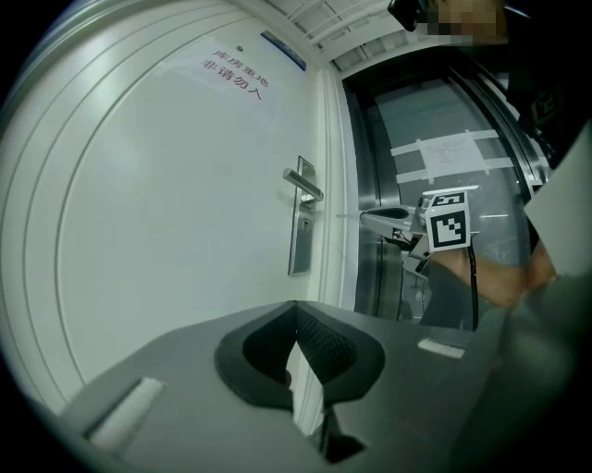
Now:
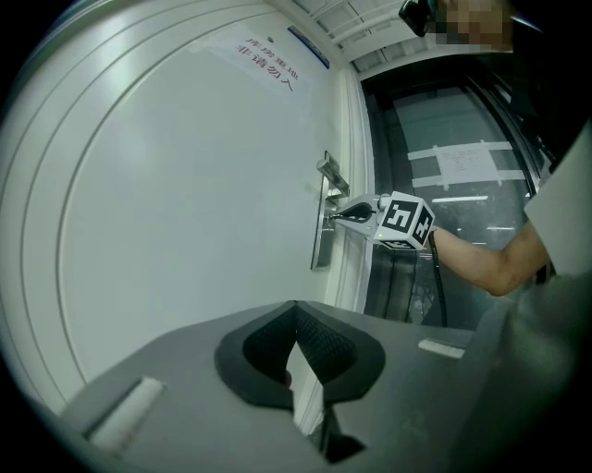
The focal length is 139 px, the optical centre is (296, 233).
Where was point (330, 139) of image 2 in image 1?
[305, 144]
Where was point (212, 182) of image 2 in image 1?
[180, 202]
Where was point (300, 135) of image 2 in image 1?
[269, 144]
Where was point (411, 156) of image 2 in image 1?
[394, 152]
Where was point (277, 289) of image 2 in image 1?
[253, 297]
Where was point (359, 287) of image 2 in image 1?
[342, 289]
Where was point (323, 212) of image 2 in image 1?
[297, 218]
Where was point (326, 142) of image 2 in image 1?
[301, 147]
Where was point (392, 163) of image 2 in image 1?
[376, 161]
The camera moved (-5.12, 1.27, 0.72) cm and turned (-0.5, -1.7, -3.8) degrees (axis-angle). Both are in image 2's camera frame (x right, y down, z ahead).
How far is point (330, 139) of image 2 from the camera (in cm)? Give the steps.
Match in image 1: (305, 144)
Lens distortion: too large to triangulate
Depth ≈ 39.5 cm
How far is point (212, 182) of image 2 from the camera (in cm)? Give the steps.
Match in image 1: (180, 202)
Lens distortion: too large to triangulate
Depth ≈ 17.8 cm
